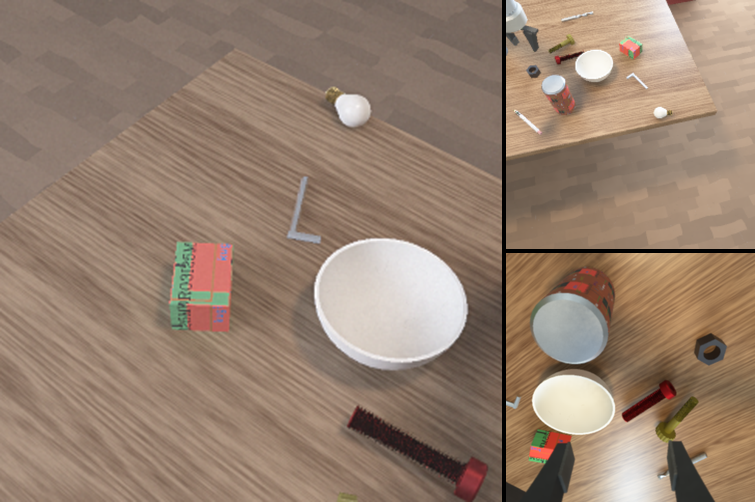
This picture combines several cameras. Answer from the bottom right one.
Prompt: Depth estimate for the can @ (574, 316), please.
1. 17 cm
2. 37 cm
Response: 1

Prompt: Depth estimate for the nut @ (712, 354), please.
1. 33 cm
2. 63 cm
Response: 1

Prompt: Depth estimate for the box @ (545, 445), please.
1. 42 cm
2. 24 cm
Response: 1

Prompt: Depth estimate for the bolt @ (650, 400), please.
1. 206 cm
2. 65 cm
3. 116 cm
4. 37 cm
Response: 4

Prompt: Depth estimate for the bowl @ (574, 402), please.
1. 39 cm
2. 81 cm
Response: 1

Prompt: Depth estimate for pixel (527, 449), please.
1. 103 cm
2. 48 cm
3. 22 cm
4. 10 cm
Response: 2

Prompt: distance camera pixel (543, 254)
1. 25 cm
2. 48 cm
Response: 1

